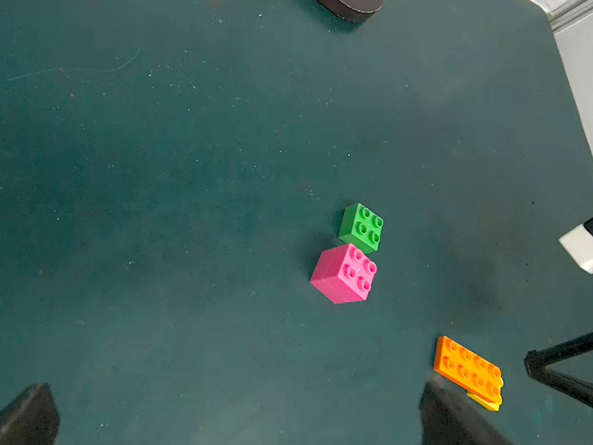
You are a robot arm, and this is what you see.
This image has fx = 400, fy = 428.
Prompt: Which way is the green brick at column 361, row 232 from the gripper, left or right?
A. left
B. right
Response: B.

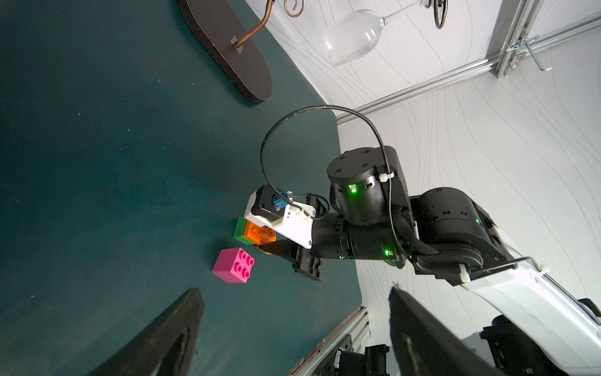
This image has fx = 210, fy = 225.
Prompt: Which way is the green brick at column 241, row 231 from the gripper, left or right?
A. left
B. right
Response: A.

